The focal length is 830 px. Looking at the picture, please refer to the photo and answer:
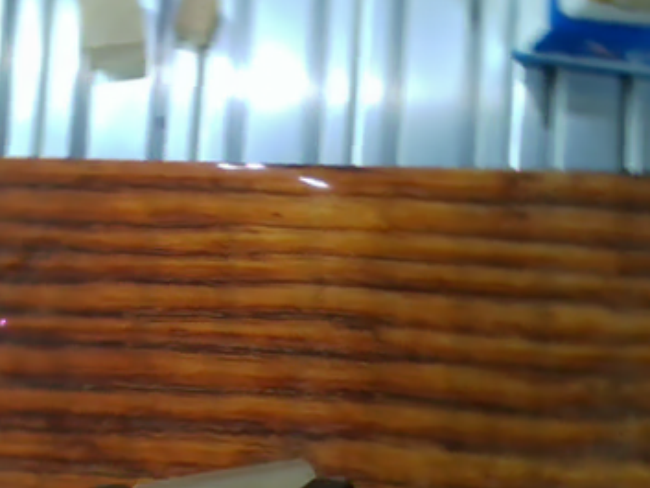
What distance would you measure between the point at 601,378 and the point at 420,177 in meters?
0.13

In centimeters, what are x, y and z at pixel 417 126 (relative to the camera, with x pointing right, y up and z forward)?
(4.7, 6.1, 43.8)

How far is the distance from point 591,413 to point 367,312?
0.12 m

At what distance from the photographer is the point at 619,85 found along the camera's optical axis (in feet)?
1.49

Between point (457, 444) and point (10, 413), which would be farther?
point (457, 444)

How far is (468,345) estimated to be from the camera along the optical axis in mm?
427

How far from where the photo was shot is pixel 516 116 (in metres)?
0.45

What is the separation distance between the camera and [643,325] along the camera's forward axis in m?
0.44

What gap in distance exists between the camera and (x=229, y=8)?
1.419 feet

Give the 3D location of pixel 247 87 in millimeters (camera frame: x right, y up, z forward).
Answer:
(-40, 81, 429)

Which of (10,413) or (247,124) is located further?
(247,124)

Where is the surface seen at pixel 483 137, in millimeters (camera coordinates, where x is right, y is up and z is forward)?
(81, 55, 441)

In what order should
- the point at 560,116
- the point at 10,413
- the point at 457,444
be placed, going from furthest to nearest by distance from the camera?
1. the point at 560,116
2. the point at 457,444
3. the point at 10,413

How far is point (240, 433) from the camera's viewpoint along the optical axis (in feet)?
1.34

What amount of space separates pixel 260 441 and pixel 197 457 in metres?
0.03

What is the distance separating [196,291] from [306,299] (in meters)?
0.06

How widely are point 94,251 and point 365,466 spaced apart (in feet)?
0.57

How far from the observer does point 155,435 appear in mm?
403

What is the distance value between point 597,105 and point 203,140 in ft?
0.67

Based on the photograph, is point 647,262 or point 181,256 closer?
point 181,256

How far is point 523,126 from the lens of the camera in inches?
17.50

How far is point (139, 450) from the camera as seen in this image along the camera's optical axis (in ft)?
1.32

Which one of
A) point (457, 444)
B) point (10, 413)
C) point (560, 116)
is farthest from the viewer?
point (560, 116)
